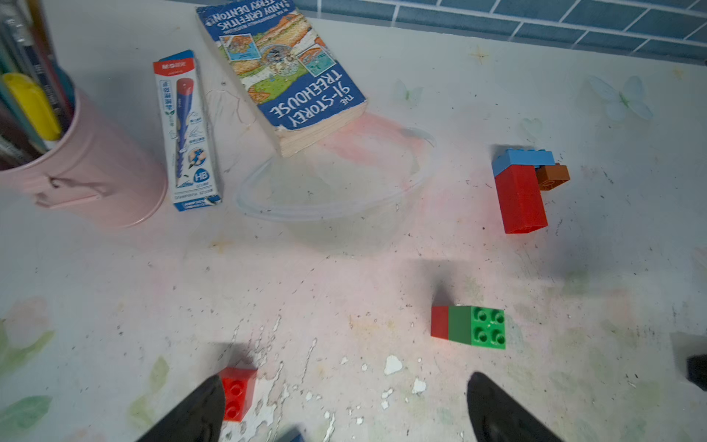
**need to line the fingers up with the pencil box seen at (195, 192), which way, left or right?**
left

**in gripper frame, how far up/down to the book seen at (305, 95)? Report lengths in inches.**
3.7 in up

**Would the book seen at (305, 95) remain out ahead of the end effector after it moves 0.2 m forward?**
yes

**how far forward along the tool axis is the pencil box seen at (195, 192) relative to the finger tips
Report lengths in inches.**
8.2 in

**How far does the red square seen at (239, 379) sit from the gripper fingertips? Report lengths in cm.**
18.0 cm

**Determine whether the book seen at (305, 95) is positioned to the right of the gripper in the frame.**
no

